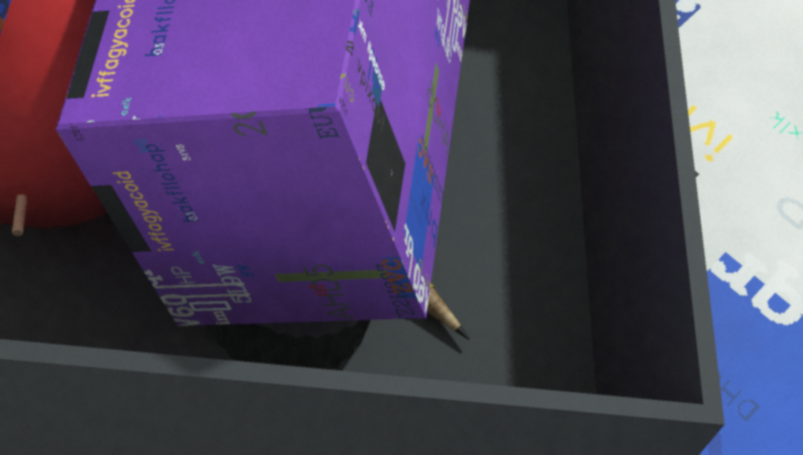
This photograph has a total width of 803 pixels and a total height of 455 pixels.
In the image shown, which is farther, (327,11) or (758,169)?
(758,169)

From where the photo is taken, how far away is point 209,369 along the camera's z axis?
37.4cm

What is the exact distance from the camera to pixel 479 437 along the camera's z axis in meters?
0.399

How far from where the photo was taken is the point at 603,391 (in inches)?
18.48

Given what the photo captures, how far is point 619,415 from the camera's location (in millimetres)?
390

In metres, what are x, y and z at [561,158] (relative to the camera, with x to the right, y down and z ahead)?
(0.047, -0.020, 0.516)

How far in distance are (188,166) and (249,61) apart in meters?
0.027

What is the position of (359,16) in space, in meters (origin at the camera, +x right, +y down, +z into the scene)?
(-0.009, -0.044, 0.369)

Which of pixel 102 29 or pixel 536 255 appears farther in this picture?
pixel 536 255

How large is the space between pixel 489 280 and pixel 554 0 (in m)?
0.107

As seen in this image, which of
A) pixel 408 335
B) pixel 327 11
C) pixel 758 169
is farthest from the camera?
pixel 758 169

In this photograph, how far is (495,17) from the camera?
53.9 cm

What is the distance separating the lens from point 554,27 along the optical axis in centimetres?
54.2

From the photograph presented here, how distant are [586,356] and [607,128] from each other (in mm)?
64

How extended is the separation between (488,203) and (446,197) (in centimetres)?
1.2

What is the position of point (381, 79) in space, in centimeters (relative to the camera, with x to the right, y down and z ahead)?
(-0.4, -3.2, 38.3)

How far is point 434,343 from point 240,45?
0.434ft

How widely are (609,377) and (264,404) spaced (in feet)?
0.388

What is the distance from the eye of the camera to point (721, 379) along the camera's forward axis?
1.609 ft

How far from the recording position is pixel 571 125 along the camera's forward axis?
523 millimetres

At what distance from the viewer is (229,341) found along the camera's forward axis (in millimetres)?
454

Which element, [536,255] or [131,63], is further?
[536,255]

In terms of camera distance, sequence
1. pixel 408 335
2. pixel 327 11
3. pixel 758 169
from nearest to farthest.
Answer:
1. pixel 327 11
2. pixel 408 335
3. pixel 758 169
